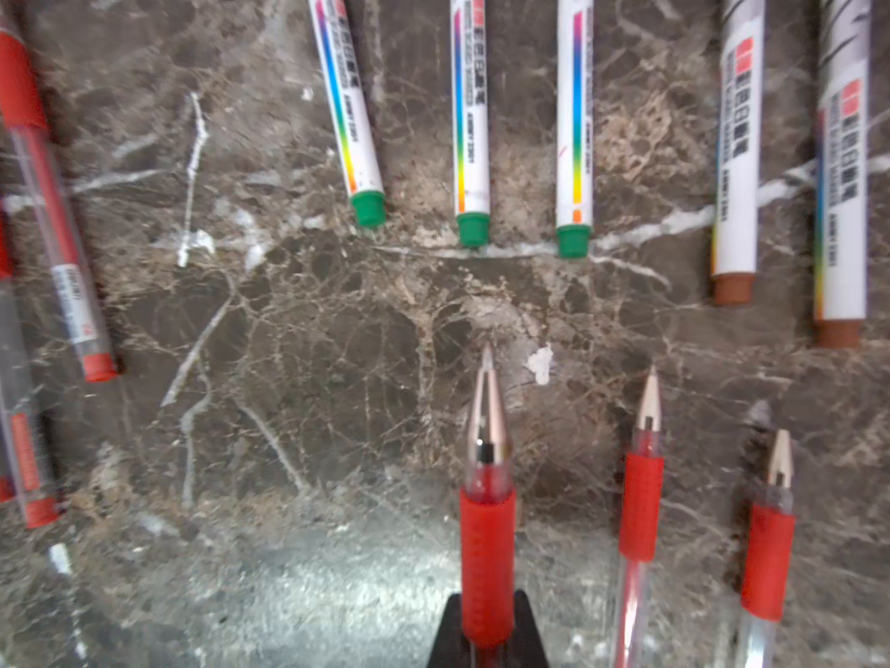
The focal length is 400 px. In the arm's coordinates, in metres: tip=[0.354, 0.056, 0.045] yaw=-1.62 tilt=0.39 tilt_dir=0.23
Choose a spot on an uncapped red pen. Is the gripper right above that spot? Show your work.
Uncapped red pen: at (487, 529)
Spot straight below the gripper: (489, 508)
Offset right in the picture ≈ 0.005 m
Offset up in the picture ≈ 0.025 m (measured in the arm's xy plane; from this camera angle, the point appears below the landing spot)
Picture right, in the arm's axes = (cos(yaw), sin(yaw)) = (cos(-1.62), sin(-1.62)) = (-0.049, -0.999)
Picture up, in the arm's axes = (-sin(yaw), cos(yaw)) = (0.999, -0.049)
Move = offset right × picture right + offset up × picture up = 0.005 × (-0.049, -0.999) + 0.025 × (0.999, -0.049) = (0.025, -0.006) m
Target = tip + move = (0.354, 0.056) + (0.025, -0.006) = (0.379, 0.050) m
Length of the move = √(0.025² + (-0.006)²) = 0.026 m
Lined up (within 0.02 m)? 0.026 ≥ 0.02, so no
